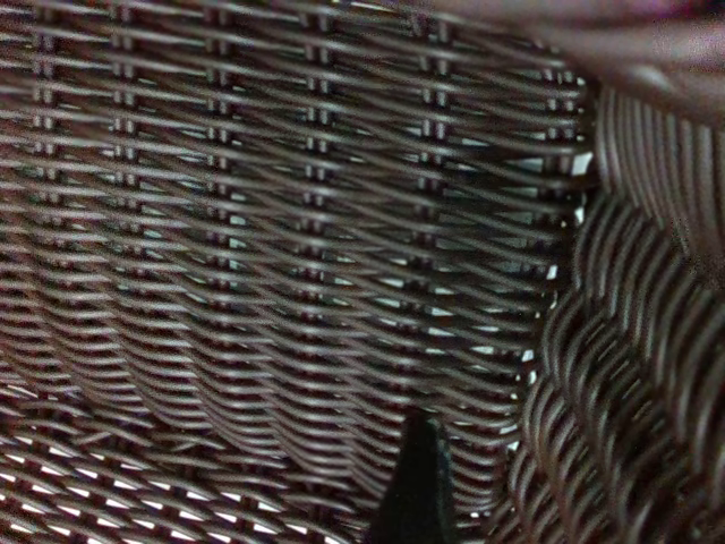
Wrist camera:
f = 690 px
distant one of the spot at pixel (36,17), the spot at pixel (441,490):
the spot at pixel (36,17)
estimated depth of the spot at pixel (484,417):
19.2 cm
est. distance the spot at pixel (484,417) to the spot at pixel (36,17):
15.7 cm
